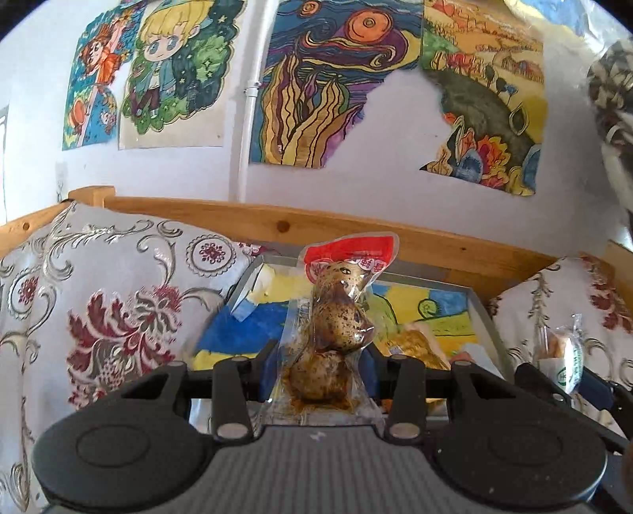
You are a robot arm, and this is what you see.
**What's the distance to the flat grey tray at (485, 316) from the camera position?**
The camera is 37.8 cm from the flat grey tray at (485, 316).

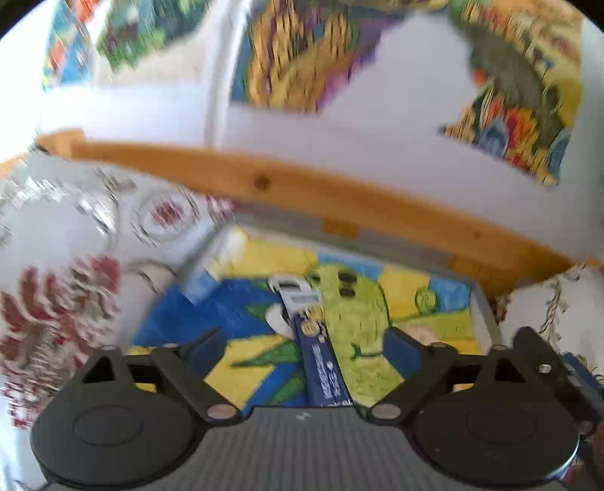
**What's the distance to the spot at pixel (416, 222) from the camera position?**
The camera is 32.2 cm from the spot at pixel (416, 222).

